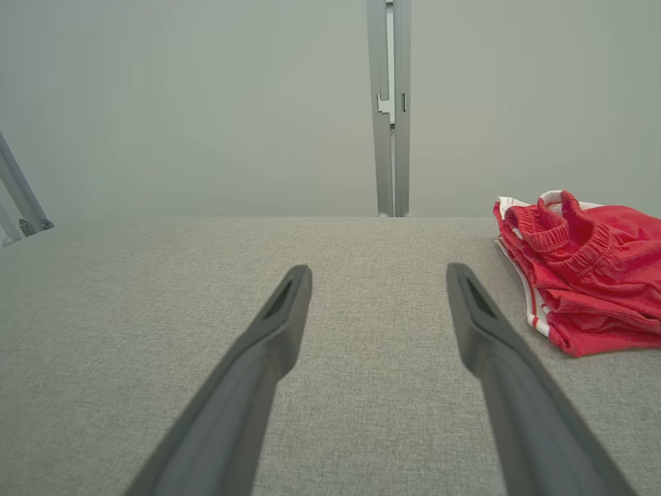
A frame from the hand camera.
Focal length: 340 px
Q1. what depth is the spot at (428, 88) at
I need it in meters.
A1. 0.662 m.

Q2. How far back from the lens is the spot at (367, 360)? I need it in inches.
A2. 10.3 in.

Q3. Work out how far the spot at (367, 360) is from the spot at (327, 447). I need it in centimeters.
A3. 6.9 cm.

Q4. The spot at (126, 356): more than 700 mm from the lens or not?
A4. No.

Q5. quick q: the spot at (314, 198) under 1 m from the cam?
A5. Yes.

